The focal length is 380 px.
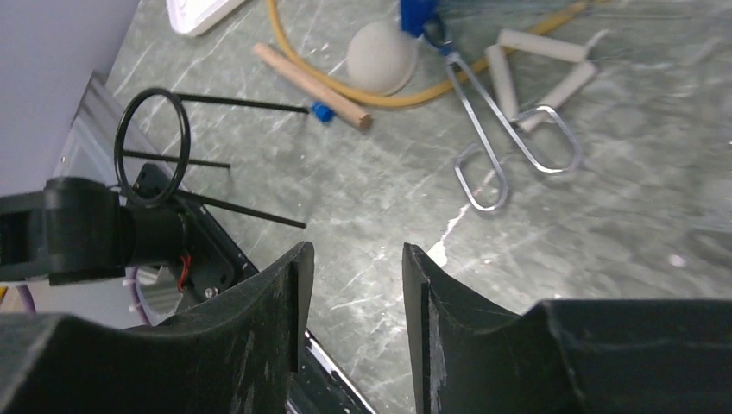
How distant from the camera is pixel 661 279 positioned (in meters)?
0.22

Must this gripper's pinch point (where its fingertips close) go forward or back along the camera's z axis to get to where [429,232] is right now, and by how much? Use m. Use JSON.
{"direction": "forward", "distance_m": 0.137}

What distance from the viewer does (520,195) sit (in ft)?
0.84

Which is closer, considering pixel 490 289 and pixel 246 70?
pixel 490 289

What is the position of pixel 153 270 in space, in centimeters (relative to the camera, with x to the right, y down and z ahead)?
(-25.8, 7.7, 43.7)

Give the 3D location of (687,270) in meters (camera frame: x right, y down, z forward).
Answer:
(0.181, 0.037, 0.213)

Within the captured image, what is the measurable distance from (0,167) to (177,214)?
328mm

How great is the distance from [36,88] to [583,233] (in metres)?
0.65

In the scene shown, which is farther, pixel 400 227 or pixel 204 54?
pixel 204 54

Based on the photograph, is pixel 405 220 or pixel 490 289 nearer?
pixel 490 289

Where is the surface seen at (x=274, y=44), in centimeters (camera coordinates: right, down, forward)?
(-9.8, -16.0, 37.0)

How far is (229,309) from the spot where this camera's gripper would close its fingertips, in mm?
73

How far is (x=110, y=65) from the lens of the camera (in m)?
0.52

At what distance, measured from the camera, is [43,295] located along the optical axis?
22.24 inches

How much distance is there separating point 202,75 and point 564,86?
369 mm

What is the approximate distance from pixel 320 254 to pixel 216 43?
0.878 feet

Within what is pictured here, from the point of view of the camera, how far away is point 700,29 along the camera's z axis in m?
0.21

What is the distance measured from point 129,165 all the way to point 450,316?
0.52m

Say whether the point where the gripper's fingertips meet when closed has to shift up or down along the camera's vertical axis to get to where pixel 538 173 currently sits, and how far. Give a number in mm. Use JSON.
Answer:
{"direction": "up", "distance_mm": 40}

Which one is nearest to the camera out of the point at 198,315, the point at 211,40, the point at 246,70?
the point at 198,315

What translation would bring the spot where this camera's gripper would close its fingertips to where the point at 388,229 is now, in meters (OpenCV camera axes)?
(0.019, 0.001, 0.154)

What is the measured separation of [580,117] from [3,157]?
27.10 inches

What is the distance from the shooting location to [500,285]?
26.1 centimetres

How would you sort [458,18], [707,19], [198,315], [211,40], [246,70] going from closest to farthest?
[198,315] → [707,19] → [458,18] → [246,70] → [211,40]

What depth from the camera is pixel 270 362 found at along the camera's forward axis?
0.282 feet

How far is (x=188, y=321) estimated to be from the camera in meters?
0.07

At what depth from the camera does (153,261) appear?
1.220 feet
